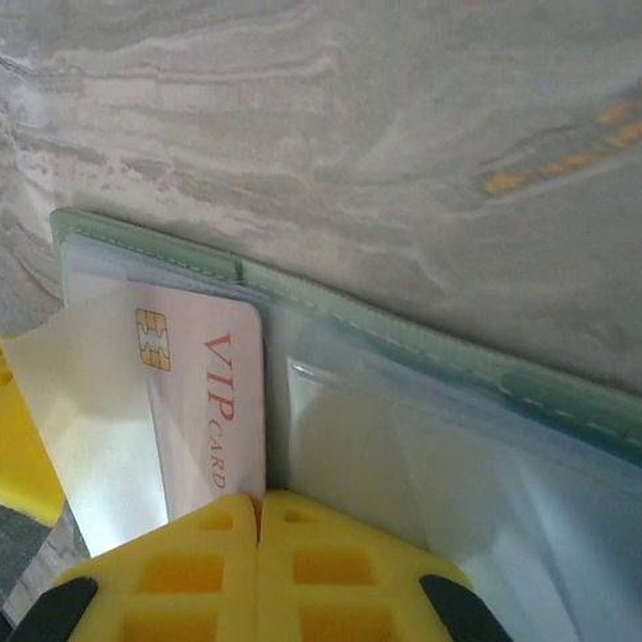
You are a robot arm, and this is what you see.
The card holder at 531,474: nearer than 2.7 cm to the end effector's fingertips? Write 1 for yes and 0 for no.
0

